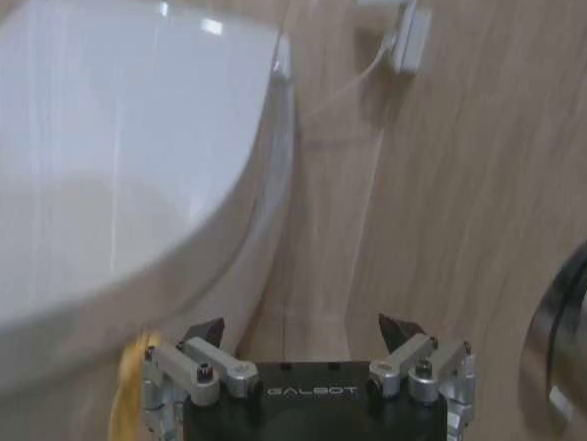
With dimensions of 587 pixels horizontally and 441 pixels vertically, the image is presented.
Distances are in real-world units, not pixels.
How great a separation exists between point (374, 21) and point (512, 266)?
1.904 feet

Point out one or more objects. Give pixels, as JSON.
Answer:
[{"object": "toilet lid", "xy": [108, 162]}, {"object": "yellow strap", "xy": [128, 393]}]

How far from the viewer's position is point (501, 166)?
0.411 m

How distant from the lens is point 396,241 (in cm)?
72.0

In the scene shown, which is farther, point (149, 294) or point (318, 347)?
point (318, 347)

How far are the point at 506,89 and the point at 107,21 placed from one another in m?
0.521

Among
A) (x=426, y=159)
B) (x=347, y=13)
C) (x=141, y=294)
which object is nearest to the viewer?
(x=141, y=294)

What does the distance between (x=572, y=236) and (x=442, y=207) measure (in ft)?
0.815

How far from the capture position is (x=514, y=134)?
0.393 m

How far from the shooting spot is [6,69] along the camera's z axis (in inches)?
14.97

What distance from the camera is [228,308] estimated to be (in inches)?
15.24

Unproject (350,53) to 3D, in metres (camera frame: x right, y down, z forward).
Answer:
(0.141, -0.310, 0.814)

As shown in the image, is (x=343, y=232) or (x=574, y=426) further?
(x=343, y=232)

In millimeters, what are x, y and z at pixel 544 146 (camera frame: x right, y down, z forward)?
(265, -58, 344)

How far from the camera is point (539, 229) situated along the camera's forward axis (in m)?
0.338

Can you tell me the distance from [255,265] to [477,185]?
1.054 feet

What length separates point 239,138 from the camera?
36.5cm

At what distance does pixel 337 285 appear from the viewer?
38.90 inches
